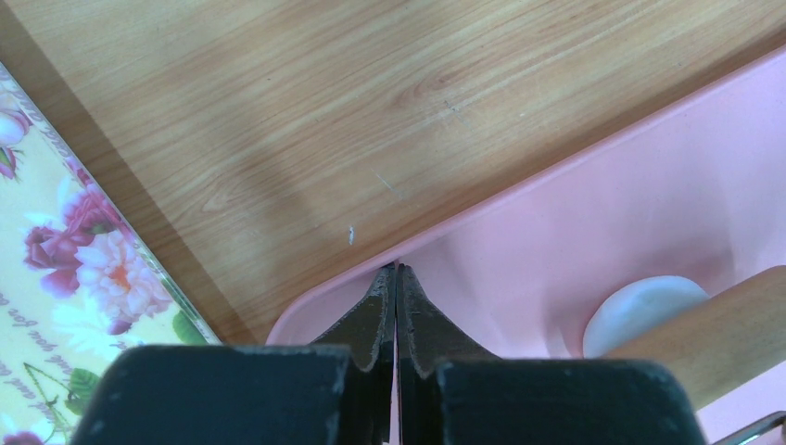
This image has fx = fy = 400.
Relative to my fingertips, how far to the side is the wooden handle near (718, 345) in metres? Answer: 0.121 m right
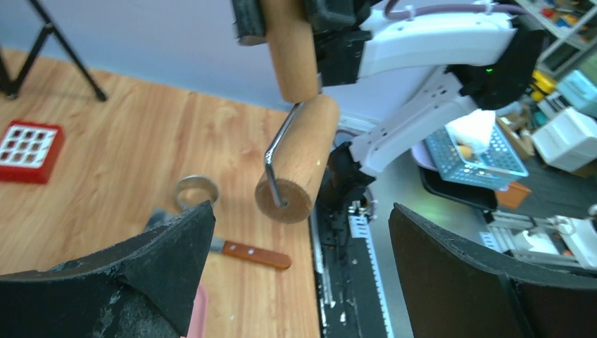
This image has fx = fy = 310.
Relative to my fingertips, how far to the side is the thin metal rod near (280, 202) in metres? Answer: 0.010 m left
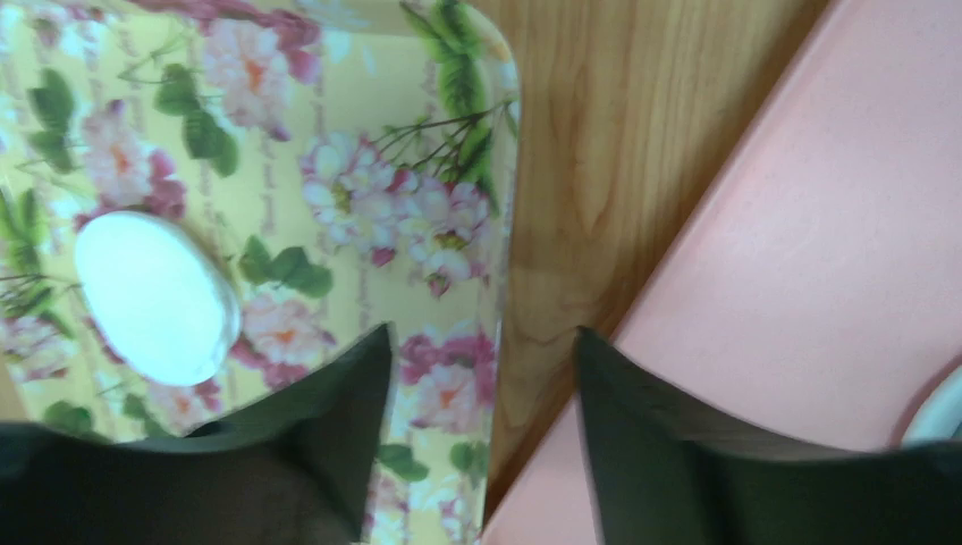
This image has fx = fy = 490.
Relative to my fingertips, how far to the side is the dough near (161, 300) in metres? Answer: 0.124 m left
